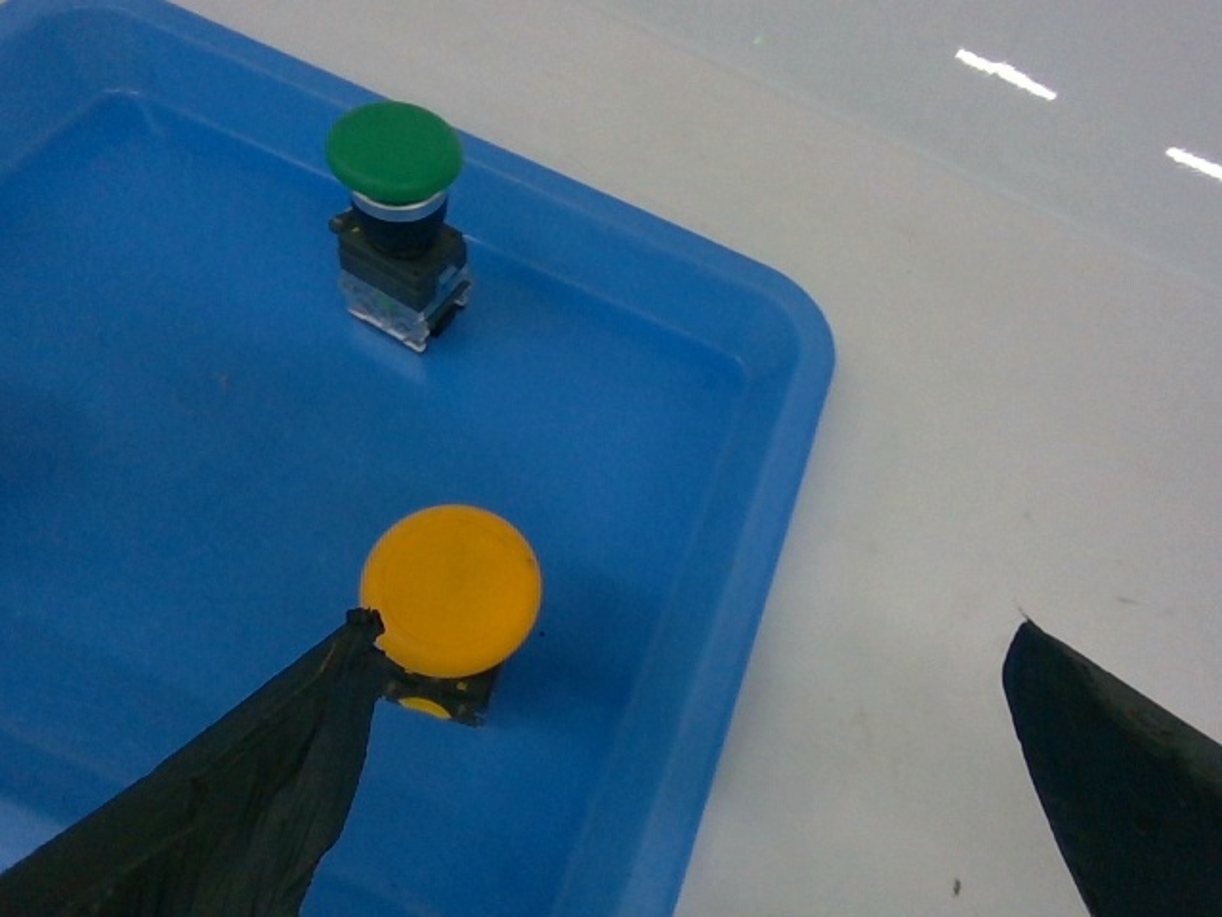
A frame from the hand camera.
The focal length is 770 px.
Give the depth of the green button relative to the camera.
about 21.2 cm
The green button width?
about 3.6 cm
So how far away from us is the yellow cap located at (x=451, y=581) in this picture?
about 16.1 cm
